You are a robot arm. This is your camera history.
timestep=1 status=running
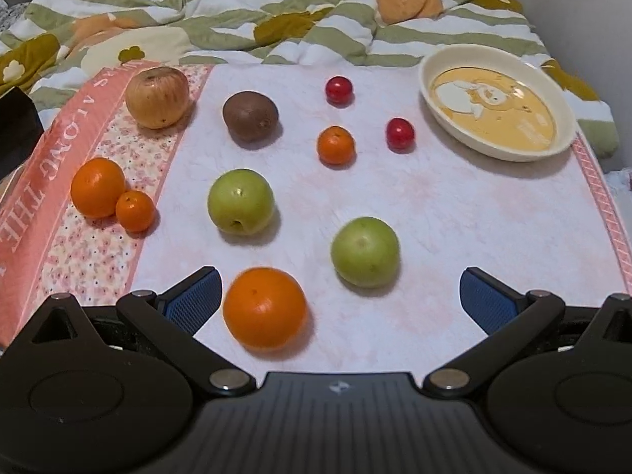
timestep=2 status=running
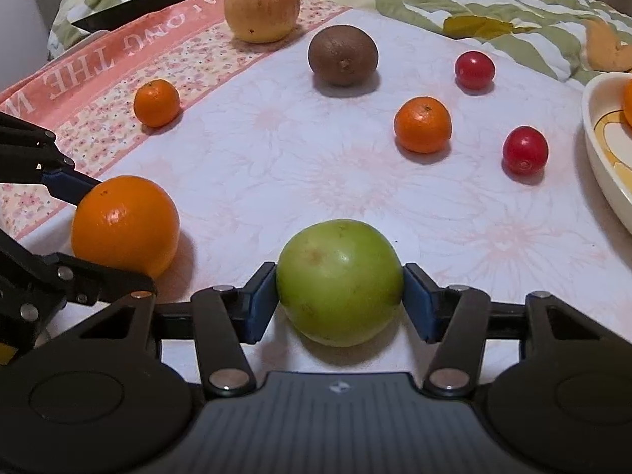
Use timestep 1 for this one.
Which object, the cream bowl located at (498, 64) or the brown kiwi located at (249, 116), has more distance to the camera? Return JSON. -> {"value": "cream bowl"}
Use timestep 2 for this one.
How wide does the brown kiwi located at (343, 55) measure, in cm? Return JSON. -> {"value_cm": 5.2}
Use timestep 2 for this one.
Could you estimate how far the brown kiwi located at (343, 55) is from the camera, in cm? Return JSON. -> {"value_cm": 25.7}
